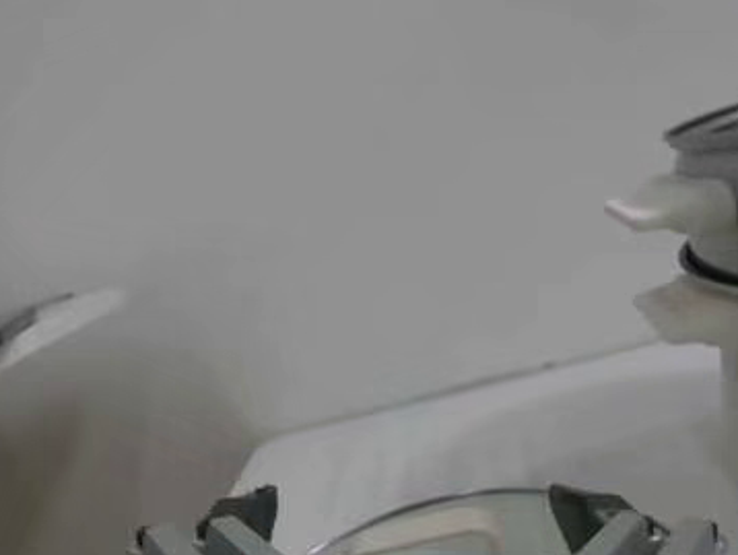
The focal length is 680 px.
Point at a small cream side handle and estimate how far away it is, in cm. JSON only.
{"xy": [683, 205], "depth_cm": 32.5}
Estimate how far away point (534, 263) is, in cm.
67.8
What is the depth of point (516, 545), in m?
0.422
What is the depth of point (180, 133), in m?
0.670
